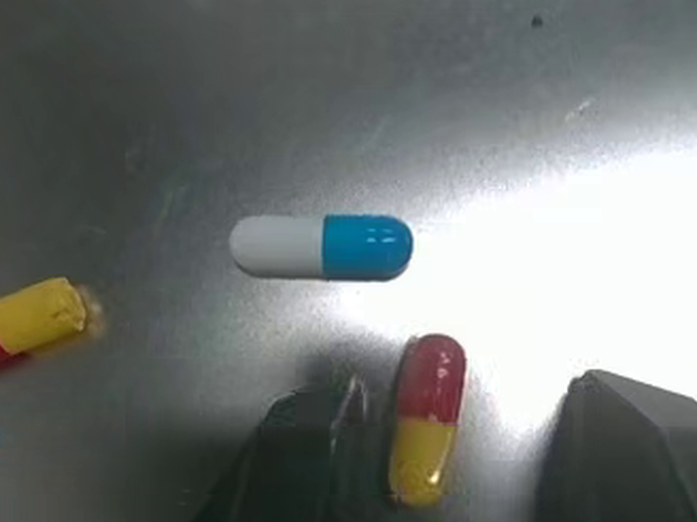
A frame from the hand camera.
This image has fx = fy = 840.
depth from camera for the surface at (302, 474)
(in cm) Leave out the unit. 7.5
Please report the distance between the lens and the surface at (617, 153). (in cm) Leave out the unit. 10.4
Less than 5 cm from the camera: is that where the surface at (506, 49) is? No.
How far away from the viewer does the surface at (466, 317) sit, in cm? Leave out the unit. 10.2
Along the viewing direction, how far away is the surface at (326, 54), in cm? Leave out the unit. 10.9
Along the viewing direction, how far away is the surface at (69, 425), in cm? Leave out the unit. 10.3
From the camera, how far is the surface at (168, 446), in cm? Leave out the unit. 10.2
